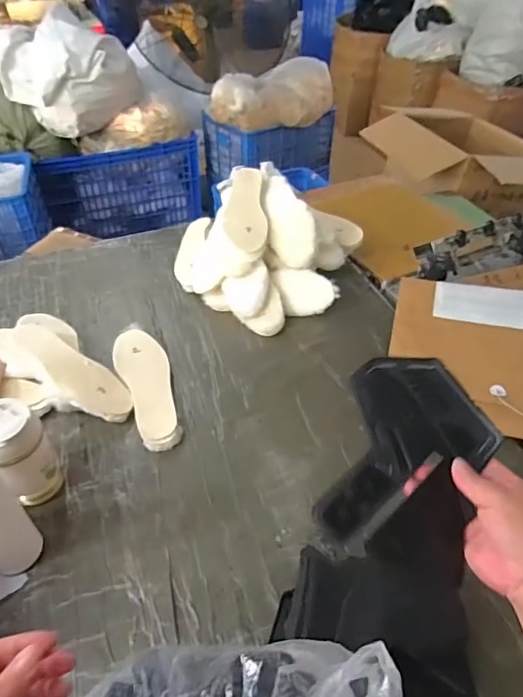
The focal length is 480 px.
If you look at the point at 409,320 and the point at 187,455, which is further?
the point at 409,320

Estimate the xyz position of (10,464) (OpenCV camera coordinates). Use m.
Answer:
(-0.326, 0.151, 0.624)

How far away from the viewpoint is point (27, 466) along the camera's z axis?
0.643 m

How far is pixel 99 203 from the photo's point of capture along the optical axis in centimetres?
225.3

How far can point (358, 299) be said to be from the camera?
0.971 m

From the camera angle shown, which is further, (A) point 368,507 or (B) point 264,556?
(B) point 264,556

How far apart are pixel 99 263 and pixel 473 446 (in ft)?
2.981

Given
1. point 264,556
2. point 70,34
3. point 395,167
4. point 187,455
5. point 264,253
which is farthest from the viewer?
point 70,34

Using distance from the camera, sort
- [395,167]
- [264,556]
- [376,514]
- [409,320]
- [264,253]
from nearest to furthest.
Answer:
[376,514] → [264,556] → [409,320] → [264,253] → [395,167]

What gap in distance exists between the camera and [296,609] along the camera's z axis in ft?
1.789

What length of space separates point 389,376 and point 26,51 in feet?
6.675

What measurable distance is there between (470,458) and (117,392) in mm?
569

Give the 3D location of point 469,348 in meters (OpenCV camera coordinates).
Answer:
(0.357, 0.000, 0.836)

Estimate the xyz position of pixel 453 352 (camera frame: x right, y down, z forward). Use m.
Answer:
(0.329, 0.007, 0.831)

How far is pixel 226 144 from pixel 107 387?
176.6 cm

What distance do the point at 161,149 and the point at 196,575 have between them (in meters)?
1.995

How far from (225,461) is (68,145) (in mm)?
1812

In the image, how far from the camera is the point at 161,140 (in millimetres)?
2132

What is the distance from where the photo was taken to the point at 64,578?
62.6cm

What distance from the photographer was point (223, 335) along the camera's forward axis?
36.45 inches

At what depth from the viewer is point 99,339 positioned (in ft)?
3.054

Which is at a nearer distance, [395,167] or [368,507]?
[368,507]

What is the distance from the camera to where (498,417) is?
2.455 feet
